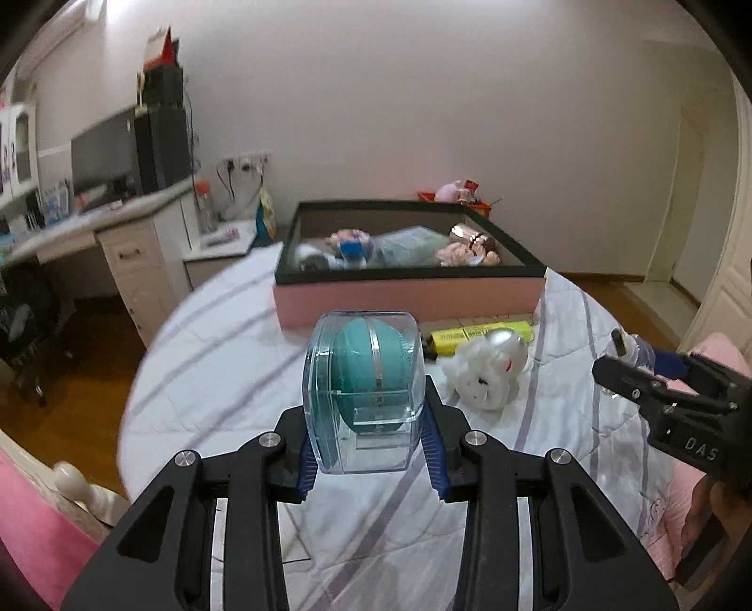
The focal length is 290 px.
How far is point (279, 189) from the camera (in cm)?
128.2
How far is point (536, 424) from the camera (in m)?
0.177
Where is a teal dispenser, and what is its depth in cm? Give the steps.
Pixel: (364, 374)
Edge pixels: (302, 392), (424, 392)
Size in the image = 424 - 302 = 122 px
True size: about 3.6 cm
Depth = focal length * true size / size in the image = 290 * 3.6 / 122 = 8.6 cm
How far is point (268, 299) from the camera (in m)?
0.300
